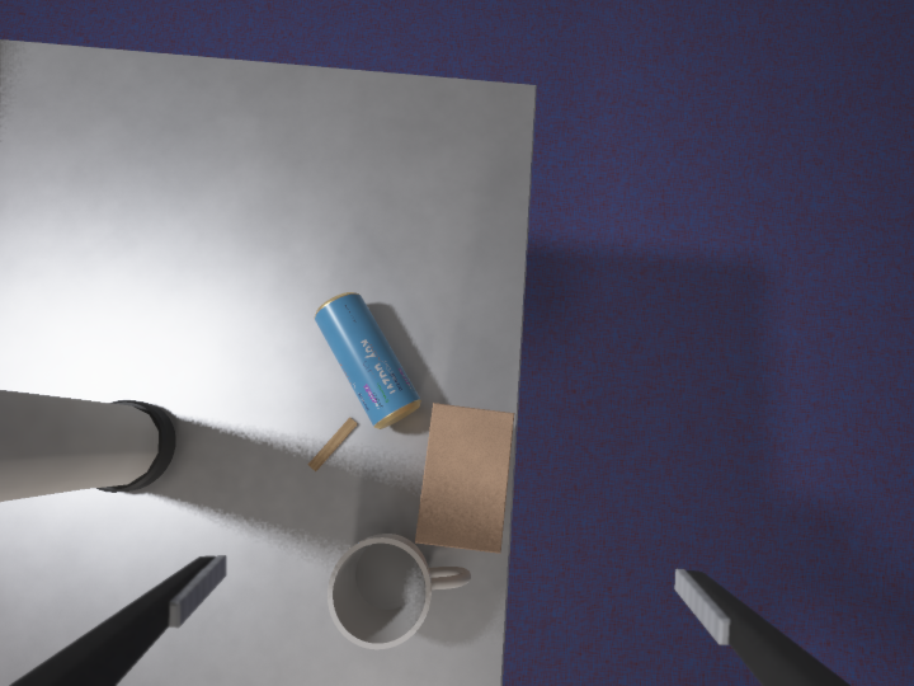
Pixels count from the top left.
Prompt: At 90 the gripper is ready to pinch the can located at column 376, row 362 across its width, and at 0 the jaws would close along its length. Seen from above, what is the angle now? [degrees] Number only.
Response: 58

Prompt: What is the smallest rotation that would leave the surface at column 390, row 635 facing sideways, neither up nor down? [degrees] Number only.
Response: 4

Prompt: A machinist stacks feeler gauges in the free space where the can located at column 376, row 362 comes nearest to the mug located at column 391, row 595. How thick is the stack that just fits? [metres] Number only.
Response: 0.096

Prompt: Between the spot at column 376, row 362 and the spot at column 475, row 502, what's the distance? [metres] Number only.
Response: 0.182

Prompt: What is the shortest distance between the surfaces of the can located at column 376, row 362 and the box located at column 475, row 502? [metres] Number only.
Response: 0.019

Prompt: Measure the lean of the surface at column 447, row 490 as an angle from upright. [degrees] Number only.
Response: 90

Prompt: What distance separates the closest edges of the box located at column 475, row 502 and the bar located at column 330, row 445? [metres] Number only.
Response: 0.080

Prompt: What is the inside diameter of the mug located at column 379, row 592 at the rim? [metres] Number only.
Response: 0.078

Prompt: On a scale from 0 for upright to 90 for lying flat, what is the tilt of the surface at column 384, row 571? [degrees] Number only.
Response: 90

